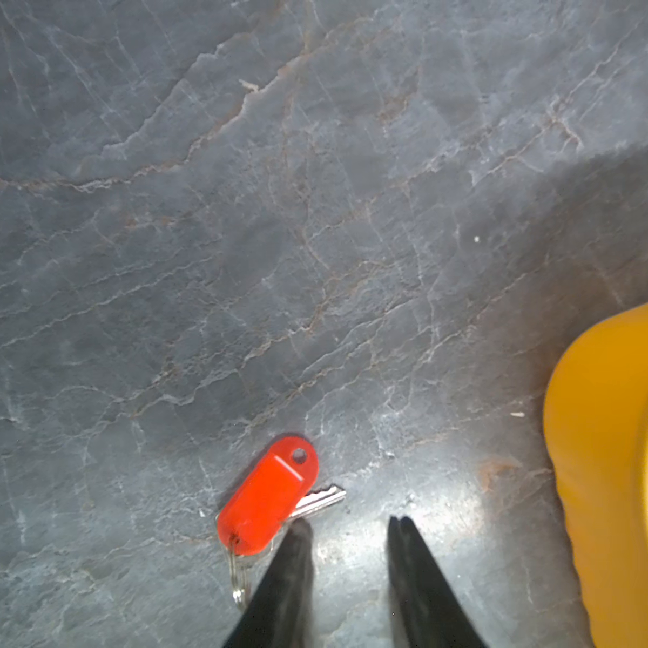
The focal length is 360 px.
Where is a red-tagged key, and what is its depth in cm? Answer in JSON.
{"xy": [283, 478], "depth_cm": 14.5}
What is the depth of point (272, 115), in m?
0.143
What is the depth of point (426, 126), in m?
0.148
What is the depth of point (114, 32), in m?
0.138
